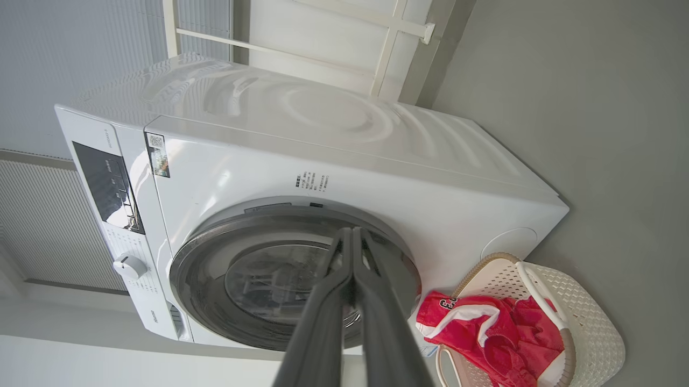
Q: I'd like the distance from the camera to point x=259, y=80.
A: 24.4 inches or so.
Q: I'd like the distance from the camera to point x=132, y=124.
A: 14.3 inches or so.
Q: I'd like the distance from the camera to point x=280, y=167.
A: 15.9 inches or so.
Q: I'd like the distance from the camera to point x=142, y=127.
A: 14.3 inches or so.
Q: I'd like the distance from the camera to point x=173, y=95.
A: 18.0 inches or so.
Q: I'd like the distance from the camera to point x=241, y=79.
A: 23.6 inches or so.
